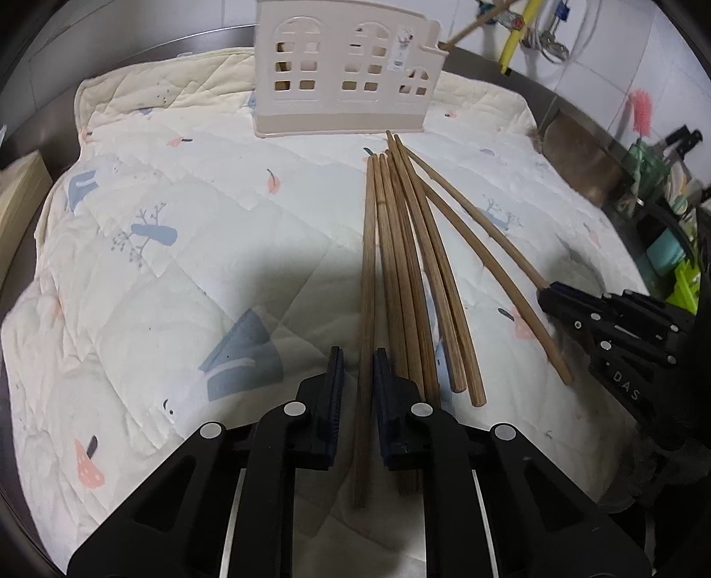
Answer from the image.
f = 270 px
- Measure the straight-line distance from the surface at (526, 137) to the surface at (209, 146).
- 50.6 cm
- Please report the distance between the lens and the surface at (445, 317).
- 14.0 cm
- Camera-wise, the surface at (209, 146) or the surface at (380, 234), which is closer?
- the surface at (380, 234)
- need distance the surface at (380, 234) to the surface at (424, 98)
- 19.7 cm
